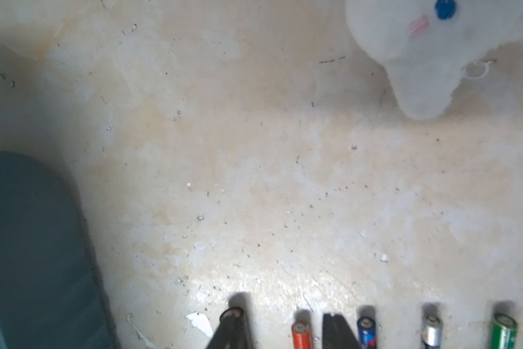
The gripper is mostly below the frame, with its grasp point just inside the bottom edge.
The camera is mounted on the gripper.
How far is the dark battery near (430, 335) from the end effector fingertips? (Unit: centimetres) Roughly 10.3cm.
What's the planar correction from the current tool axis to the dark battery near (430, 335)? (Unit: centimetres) Go 7.5cm to the right and 5.6cm down.
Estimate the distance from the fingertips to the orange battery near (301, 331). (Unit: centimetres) My estimate: 8.7cm.
